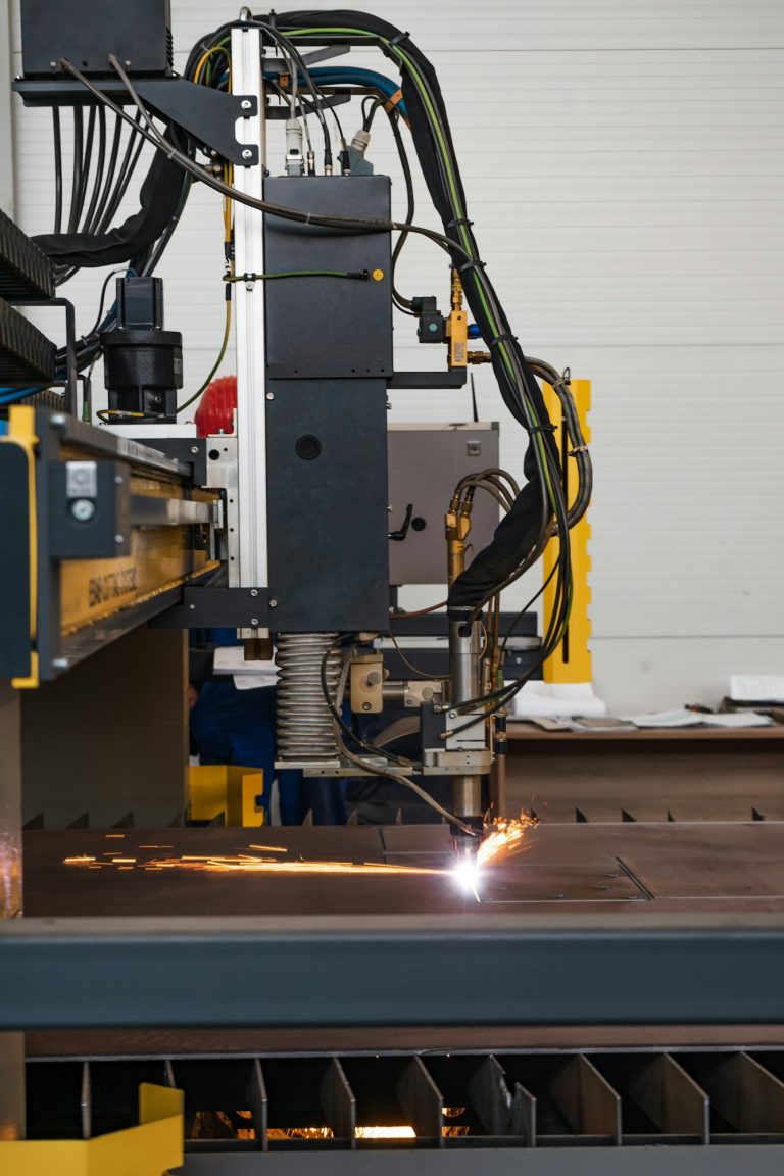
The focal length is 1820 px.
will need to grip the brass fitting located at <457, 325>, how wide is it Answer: 0.03 metres
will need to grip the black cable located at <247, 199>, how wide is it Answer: 0.01 metres
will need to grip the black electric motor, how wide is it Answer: 0.12 metres
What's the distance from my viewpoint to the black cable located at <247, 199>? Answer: 2.68 metres
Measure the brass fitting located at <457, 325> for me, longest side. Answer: 0.15 metres
